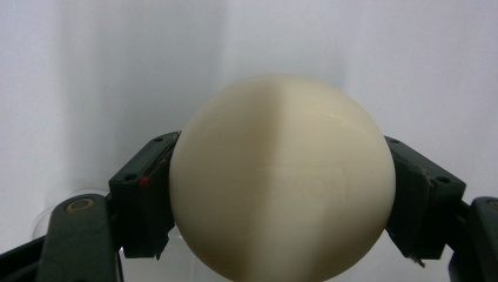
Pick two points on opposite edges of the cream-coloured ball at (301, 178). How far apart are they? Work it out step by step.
Physical span ~ 6.8 cm
Edge pixels: (170, 178), (394, 178)
Span in pixels = 394 - 170 = 224 px
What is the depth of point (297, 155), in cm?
6.8
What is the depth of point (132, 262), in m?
0.160
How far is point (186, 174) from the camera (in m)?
0.074
